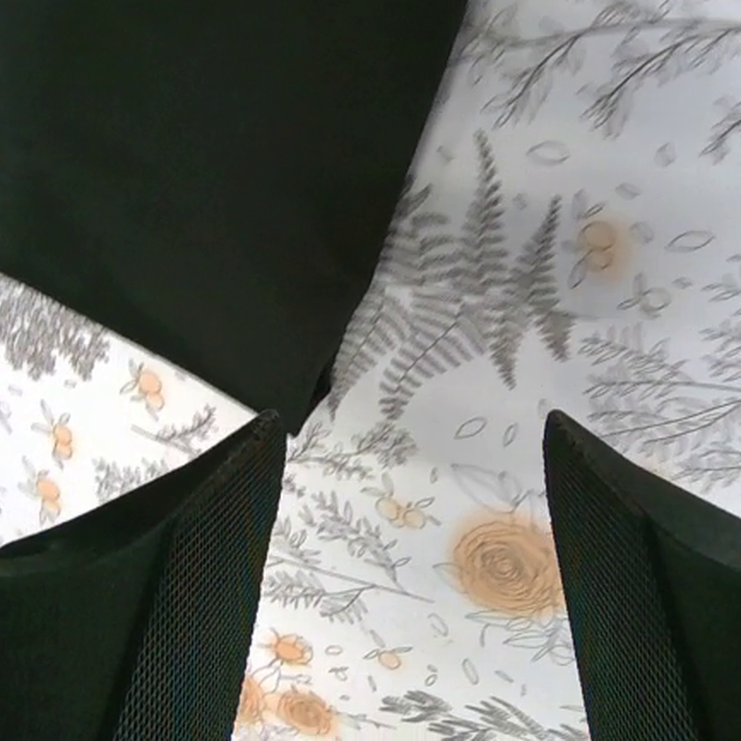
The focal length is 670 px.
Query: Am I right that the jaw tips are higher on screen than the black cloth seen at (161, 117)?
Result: No.
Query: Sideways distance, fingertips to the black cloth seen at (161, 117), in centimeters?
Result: Probably 7.8 cm to the left.
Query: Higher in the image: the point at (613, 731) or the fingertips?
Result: In the image, the fingertips appear higher than the point at (613, 731).
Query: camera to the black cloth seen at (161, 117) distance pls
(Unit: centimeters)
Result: It's about 20.6 cm away.
